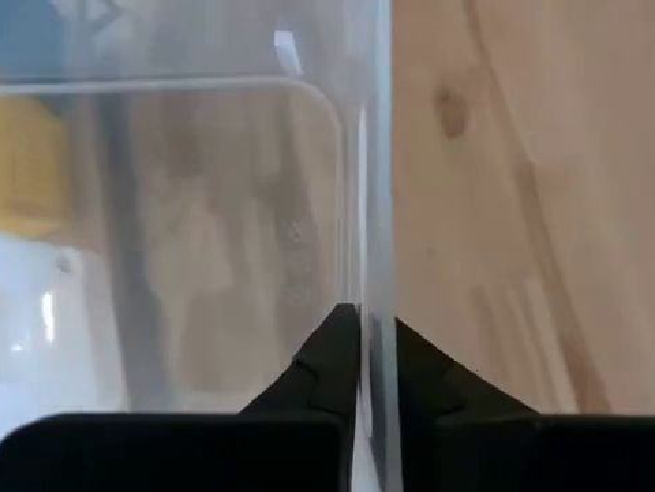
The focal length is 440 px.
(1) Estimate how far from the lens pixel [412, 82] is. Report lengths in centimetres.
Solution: Around 29.1 centimetres.
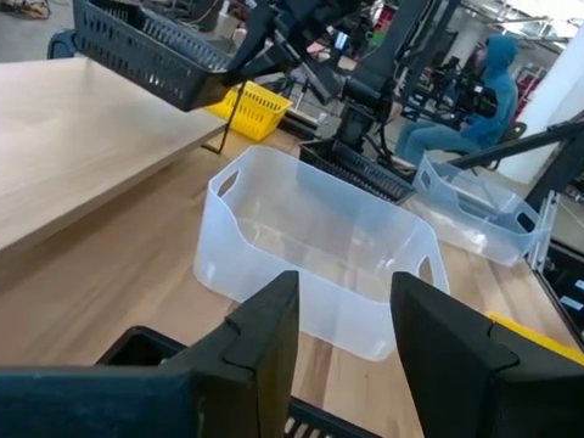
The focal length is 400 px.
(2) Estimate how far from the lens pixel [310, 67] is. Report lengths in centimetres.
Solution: Around 45.0 centimetres.
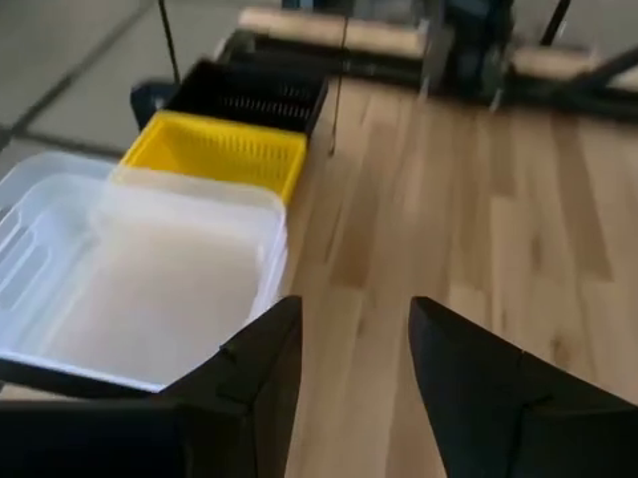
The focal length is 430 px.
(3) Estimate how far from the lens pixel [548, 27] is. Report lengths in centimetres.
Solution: Around 61.5 centimetres.
